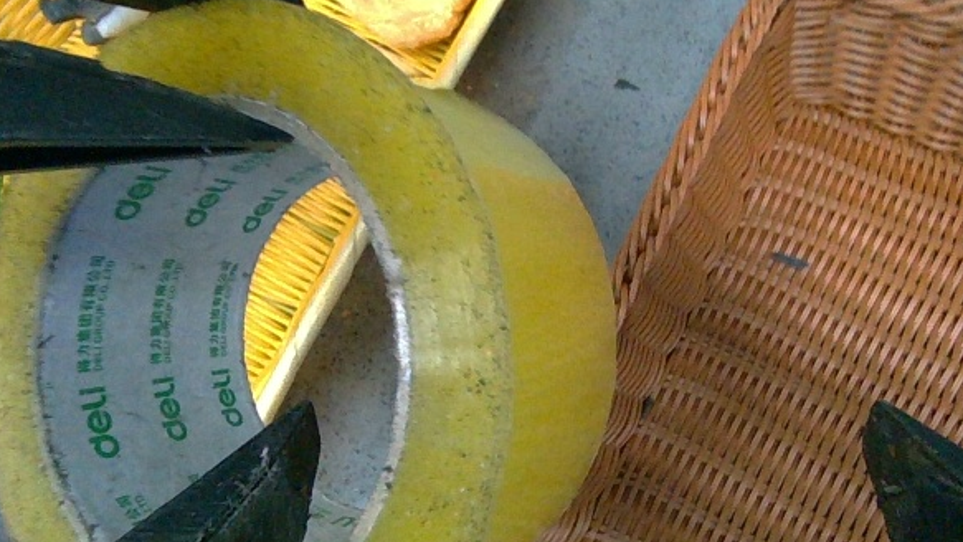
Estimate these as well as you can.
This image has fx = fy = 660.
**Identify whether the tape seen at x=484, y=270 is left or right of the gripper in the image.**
left

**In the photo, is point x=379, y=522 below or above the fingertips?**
below

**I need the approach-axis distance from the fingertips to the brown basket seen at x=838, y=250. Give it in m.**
0.186 m

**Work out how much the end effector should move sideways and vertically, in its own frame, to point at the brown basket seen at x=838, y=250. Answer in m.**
0.133 m to the right, then 0.071 m down

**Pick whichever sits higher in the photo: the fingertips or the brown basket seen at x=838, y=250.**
the brown basket seen at x=838, y=250

